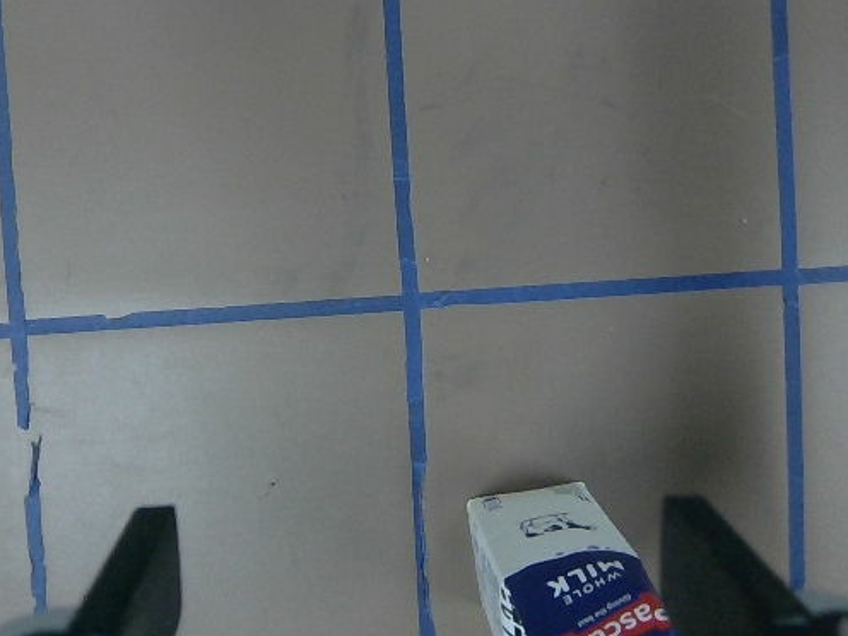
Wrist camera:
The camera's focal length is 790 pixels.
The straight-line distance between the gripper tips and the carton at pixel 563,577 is 25.6 cm.
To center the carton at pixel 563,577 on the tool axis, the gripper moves 8.6 cm right and 12.6 cm down.
